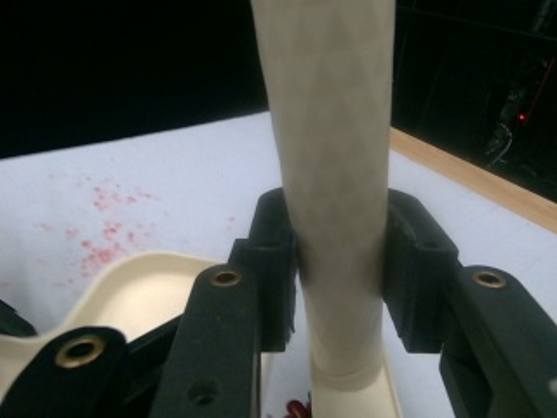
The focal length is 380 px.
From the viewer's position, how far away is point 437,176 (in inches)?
15.37

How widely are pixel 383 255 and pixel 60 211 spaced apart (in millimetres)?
297

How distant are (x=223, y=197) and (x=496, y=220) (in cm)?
24.7

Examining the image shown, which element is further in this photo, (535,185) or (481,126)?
(535,185)

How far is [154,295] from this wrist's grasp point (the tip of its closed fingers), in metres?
0.16

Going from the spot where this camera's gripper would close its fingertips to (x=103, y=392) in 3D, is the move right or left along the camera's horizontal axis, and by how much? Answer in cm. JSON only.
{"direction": "left", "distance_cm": 4.0}

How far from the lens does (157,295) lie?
23.8 centimetres

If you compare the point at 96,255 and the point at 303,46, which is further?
the point at 96,255

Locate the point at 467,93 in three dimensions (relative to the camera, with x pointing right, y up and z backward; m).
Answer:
(0.658, 0.403, -1.271)

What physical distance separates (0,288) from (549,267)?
15.10 inches

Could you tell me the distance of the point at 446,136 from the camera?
4.478 ft

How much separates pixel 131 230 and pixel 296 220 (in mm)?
242

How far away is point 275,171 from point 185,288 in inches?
6.83

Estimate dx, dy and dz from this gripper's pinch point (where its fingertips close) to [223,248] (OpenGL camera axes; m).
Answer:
(-0.057, -0.023, -0.173)

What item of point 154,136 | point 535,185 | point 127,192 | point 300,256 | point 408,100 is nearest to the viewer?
point 300,256

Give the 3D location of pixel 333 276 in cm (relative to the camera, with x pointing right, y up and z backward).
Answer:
(1.3, -1.6, -8.9)

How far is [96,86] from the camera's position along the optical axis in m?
0.68

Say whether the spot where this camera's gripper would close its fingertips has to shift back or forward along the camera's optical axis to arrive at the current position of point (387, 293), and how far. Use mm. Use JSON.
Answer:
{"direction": "back", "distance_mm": 19}

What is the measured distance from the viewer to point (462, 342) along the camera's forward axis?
68 millimetres

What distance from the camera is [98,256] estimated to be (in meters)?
0.27

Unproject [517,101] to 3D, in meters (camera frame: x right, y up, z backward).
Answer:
(1.033, 0.463, -1.557)

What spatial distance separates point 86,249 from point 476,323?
27.5cm

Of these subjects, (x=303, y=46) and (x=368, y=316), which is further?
(x=368, y=316)

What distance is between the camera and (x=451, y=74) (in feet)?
4.05

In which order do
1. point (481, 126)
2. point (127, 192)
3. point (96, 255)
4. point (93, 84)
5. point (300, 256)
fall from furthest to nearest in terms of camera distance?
point (481, 126) > point (93, 84) > point (127, 192) > point (96, 255) > point (300, 256)

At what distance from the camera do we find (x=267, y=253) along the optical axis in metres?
0.08

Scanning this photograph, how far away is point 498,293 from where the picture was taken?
0.208 ft
